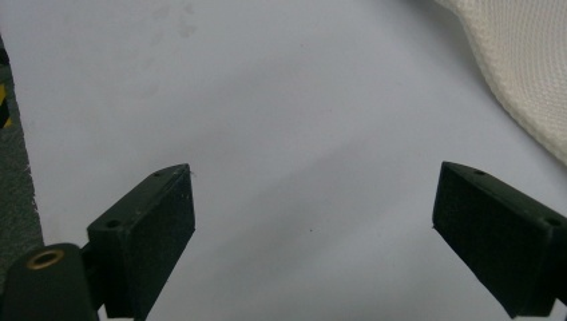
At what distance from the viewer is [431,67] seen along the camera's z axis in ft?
0.599

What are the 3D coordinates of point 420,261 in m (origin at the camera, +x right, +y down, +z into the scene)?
(0.067, 0.049, 0.138)

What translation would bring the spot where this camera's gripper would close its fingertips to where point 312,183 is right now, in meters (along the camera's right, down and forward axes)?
(0.006, 0.006, 0.044)

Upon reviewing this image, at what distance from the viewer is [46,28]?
0.214m

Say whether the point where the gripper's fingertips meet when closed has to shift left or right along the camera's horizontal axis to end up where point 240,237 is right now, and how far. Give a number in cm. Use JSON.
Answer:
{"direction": "left", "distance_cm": 3.2}

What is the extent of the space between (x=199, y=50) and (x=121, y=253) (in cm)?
16.8

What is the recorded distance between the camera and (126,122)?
17.8 cm

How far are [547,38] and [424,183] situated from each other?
123 mm

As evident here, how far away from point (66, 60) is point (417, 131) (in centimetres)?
23.7

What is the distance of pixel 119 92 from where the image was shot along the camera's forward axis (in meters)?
0.187

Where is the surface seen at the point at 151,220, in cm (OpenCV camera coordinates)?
(-3.2, 1.5, 7.1)

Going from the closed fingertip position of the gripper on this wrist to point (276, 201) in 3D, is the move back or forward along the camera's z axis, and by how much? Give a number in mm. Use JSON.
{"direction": "forward", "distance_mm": 41}

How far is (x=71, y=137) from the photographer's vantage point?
0.577 ft

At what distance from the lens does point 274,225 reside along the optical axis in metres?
0.149

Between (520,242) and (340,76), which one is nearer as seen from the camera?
(520,242)

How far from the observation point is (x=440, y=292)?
133 millimetres

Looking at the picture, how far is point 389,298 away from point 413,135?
0.088m

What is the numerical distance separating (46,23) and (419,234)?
0.958 feet

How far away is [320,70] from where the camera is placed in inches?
7.31

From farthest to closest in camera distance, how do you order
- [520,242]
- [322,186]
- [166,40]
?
[166,40] → [322,186] → [520,242]

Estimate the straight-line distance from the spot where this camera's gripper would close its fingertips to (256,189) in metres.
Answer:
0.052

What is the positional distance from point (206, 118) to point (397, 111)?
11.5cm

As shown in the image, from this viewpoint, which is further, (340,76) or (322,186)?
(340,76)

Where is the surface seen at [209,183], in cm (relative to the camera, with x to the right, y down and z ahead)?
(-4.0, 1.3, 15.9)

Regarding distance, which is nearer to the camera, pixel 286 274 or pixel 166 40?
pixel 286 274

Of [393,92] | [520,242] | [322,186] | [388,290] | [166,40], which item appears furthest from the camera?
[166,40]

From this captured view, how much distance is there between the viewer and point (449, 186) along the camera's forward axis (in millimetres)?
90
